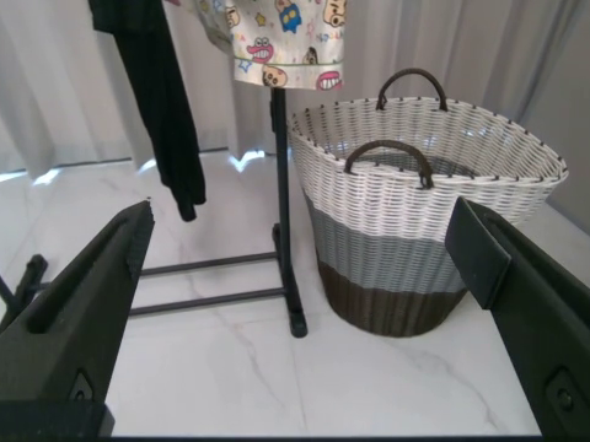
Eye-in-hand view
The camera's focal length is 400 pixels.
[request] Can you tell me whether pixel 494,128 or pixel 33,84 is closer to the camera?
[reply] Pixel 494,128.
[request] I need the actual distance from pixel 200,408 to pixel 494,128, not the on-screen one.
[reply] About 845 millimeters.
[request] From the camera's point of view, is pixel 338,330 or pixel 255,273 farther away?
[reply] Pixel 255,273.
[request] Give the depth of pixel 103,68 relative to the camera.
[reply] About 1343 millimeters.
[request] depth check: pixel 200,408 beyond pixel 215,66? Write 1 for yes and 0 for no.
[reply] 0
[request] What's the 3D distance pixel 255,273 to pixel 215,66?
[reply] About 775 millimeters.
